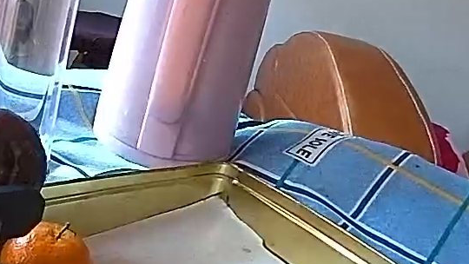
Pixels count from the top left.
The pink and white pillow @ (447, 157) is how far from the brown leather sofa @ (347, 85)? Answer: about 78.6 cm
